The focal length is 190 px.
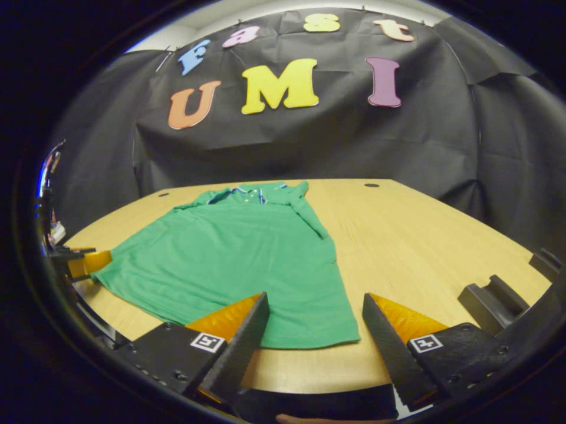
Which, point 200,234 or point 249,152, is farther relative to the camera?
point 249,152

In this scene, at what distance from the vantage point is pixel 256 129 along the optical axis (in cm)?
73.9

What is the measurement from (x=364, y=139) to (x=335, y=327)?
0.775 metres

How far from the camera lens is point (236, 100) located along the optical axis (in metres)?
0.710

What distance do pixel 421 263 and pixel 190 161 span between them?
0.990 metres

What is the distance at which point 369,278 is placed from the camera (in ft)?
0.612

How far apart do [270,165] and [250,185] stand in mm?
198

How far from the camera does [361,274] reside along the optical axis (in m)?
0.195

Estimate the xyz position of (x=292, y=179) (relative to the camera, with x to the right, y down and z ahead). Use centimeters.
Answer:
(3.7, -16.3, 81.5)

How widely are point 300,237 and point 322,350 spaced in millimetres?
199

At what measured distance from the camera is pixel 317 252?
0.245m

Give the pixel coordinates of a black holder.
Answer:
(493, 298)

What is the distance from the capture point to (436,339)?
45mm

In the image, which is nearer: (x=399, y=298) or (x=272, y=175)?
(x=399, y=298)

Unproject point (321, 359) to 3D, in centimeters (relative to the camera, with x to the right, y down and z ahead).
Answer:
(2.3, 13.3, 10.2)

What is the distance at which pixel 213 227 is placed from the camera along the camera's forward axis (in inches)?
13.71

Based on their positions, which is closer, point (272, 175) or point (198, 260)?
point (198, 260)

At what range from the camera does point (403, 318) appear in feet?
0.273

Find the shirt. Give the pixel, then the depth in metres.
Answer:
(233, 259), 0.247 metres
